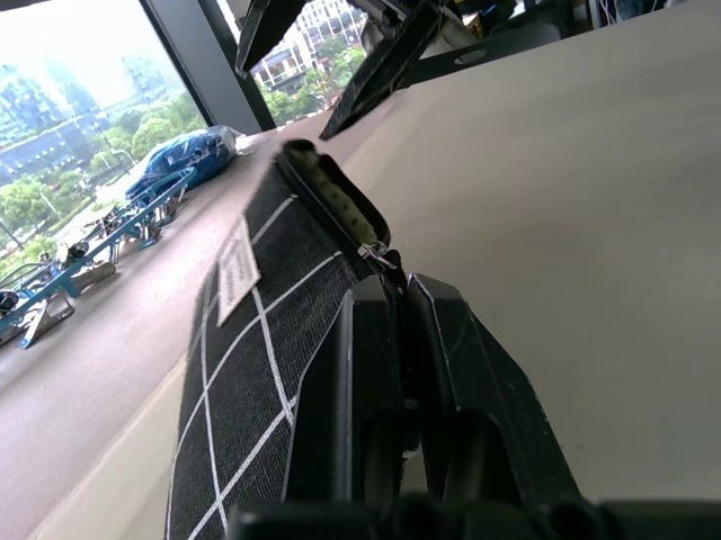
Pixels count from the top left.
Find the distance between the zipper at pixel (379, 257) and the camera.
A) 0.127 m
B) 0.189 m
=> A
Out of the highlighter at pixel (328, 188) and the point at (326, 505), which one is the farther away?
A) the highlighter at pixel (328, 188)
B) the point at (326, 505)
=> A
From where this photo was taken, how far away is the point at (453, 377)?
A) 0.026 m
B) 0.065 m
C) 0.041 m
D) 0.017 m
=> B
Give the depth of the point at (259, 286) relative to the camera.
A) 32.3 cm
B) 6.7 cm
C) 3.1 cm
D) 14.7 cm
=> D
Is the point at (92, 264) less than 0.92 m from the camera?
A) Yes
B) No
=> A
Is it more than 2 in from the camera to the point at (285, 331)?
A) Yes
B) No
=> A
